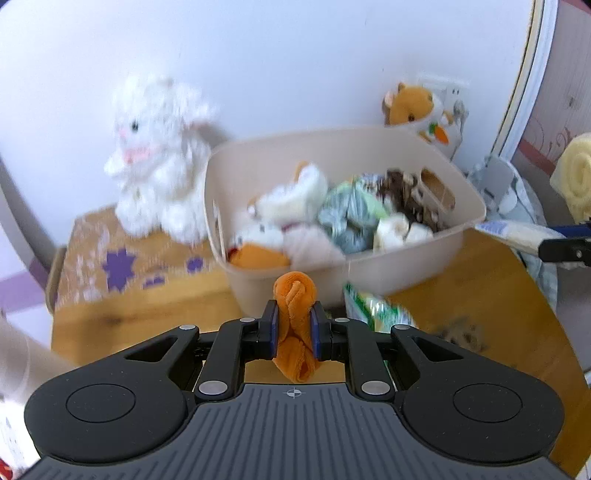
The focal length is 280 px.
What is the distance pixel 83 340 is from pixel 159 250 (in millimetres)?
170

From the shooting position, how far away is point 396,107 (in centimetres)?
40.9

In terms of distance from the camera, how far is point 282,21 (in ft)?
0.95

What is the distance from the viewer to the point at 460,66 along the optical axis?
0.36m

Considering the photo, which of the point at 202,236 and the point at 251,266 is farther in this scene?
the point at 202,236

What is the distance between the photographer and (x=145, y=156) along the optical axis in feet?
0.90

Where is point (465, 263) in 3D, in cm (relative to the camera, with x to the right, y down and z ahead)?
(23.8, 2.1, 34.2)

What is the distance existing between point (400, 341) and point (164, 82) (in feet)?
1.12

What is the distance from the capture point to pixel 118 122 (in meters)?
0.24

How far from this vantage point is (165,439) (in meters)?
0.04

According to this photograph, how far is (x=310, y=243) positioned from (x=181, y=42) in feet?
1.11

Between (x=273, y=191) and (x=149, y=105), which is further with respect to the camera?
(x=273, y=191)

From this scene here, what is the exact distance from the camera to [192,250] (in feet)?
1.16

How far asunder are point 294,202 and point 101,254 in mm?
307

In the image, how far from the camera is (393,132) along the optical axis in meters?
0.34

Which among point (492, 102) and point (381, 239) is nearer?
point (381, 239)

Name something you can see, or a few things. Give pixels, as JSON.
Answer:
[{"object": "rolled orange cloth", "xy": [296, 325]}]

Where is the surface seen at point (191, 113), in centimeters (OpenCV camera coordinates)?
(-12.7, -16.0, 27.7)
